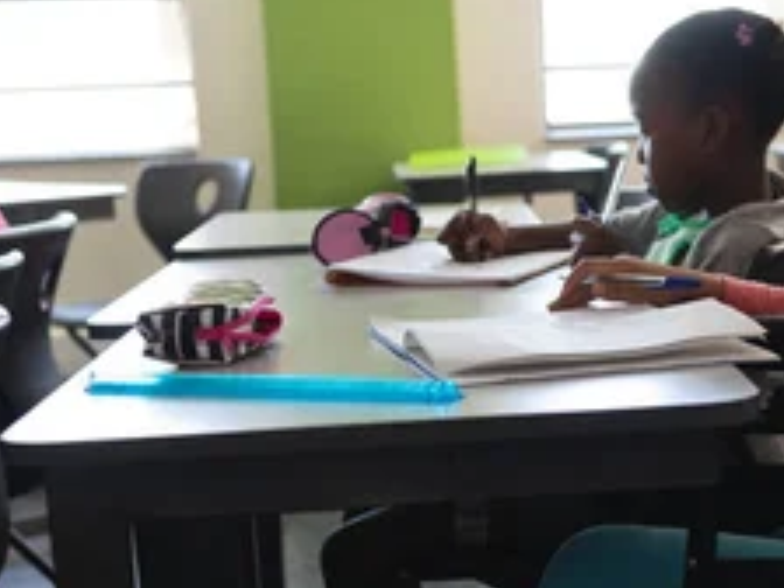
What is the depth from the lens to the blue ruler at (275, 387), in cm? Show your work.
Edges: (89, 382), (463, 394)
Physical span across the view ≈ 26.1 cm
Apparent span = √((463 - 89)² + (394 - 382)²) = 374 px
Focal length ≈ 1760 px
Depth = focal length · physical span / apparent span = 1760 · 26.1 / 374 = 122.8 cm
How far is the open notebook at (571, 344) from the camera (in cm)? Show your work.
Edges: (393, 354), (764, 328)
Physical span across the view ≈ 27.7 cm
Apparent span = √((764 - 393)² + (354 - 328)²) = 372 px
Depth = focal length · physical span / apparent span = 1760 · 27.7 / 372 = 131.1 cm
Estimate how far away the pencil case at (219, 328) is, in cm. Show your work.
Edges: (142, 351), (281, 311)
Physical span across the view ≈ 11.3 cm
Apparent span = √((281 - 142)² + (351 - 311)²) = 145 px
Depth = focal length · physical span / apparent span = 1760 · 11.3 / 145 = 137.2 cm
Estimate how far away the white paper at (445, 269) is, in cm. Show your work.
Edges: (334, 264), (566, 263)
Physical span across the view ≈ 26.7 cm
Apparent span = √((566 - 334)² + (264 - 263)²) = 232 px
Depth = focal length · physical span / apparent span = 1760 · 26.7 / 232 = 202.6 cm
